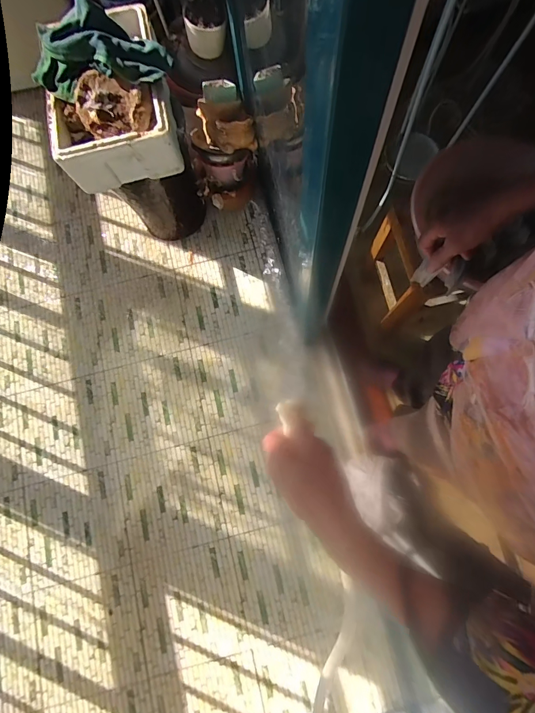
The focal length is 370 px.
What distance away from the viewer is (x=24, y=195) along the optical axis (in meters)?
1.460

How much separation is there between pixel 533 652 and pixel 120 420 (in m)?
1.217

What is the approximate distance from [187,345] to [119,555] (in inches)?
25.96

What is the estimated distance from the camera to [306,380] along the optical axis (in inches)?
50.46

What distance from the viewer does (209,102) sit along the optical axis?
1059 mm

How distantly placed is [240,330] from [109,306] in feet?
1.565

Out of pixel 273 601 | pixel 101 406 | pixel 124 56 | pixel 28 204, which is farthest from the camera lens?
pixel 28 204

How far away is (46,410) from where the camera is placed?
129.3 cm

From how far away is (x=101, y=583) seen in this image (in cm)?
118.7

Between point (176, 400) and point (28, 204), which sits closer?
point (176, 400)

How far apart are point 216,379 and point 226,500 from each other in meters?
0.381

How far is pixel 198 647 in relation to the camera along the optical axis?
1146mm

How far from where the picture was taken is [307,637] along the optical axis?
1.127 meters

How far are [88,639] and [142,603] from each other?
18.4 cm

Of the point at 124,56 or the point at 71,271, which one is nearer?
the point at 124,56

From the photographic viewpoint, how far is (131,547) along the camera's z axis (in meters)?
1.178

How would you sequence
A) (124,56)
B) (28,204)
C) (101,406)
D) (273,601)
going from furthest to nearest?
1. (28,204)
2. (101,406)
3. (273,601)
4. (124,56)

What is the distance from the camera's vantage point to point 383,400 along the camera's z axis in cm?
121.4

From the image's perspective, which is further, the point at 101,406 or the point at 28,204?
the point at 28,204

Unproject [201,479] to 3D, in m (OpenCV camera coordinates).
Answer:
(-0.207, 0.382, 1.223)

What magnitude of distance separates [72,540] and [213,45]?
156.9 centimetres

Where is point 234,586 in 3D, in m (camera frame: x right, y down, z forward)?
(-0.094, 0.676, 1.164)

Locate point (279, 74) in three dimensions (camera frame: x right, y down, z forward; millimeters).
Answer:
(37, -848, 1062)
